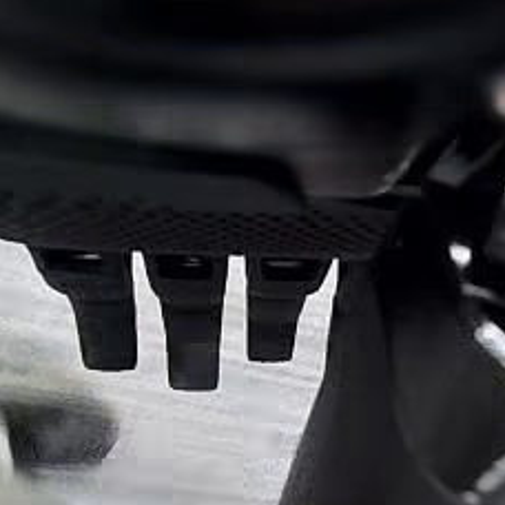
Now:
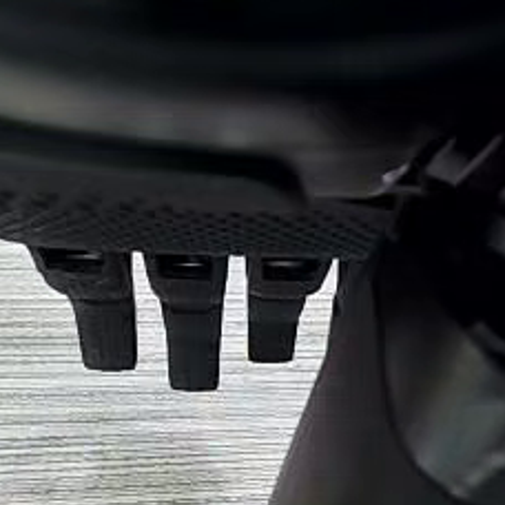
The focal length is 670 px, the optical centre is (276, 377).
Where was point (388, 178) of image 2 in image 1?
on the gripper
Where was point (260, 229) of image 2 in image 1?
on the gripper
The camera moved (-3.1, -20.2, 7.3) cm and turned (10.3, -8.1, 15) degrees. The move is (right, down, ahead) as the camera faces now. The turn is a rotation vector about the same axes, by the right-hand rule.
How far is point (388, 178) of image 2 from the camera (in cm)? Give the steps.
Same point in image 1: it moves with the camera, so can't triangulate
Estimated depth ~ 6.2 cm
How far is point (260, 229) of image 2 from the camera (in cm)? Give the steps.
Same point in image 1: it moves with the camera, so can't triangulate
Estimated depth ~ 7.5 cm
